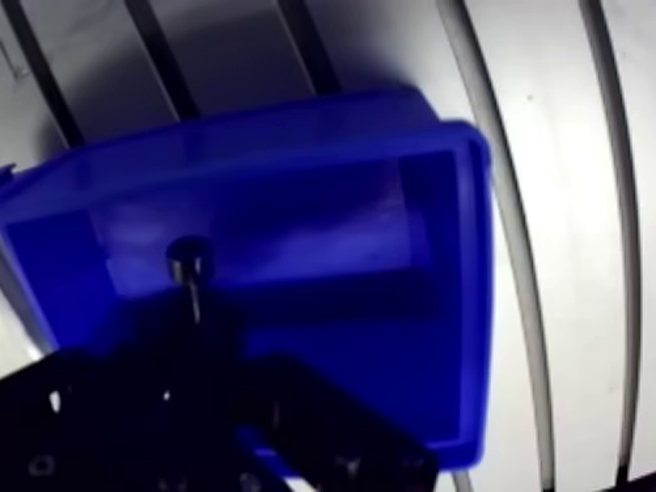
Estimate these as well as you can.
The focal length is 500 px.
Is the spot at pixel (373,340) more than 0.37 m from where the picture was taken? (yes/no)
no

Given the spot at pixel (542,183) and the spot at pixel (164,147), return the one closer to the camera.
the spot at pixel (164,147)

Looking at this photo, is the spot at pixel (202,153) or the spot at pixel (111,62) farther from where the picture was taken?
the spot at pixel (111,62)

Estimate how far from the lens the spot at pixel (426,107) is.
0.136 m

